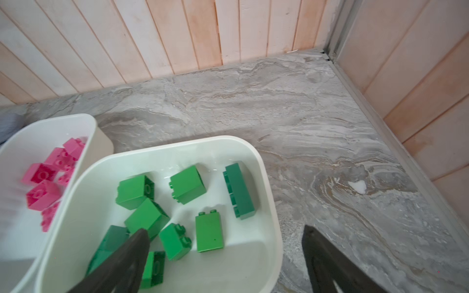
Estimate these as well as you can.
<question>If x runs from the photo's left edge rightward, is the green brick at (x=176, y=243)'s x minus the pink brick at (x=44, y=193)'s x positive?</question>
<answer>yes</answer>
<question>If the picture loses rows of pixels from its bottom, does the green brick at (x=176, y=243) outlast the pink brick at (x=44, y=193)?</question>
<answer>no</answer>
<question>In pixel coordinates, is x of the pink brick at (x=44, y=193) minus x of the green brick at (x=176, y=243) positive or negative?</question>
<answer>negative</answer>
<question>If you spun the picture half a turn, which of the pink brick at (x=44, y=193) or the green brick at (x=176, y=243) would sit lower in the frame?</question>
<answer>the pink brick</answer>
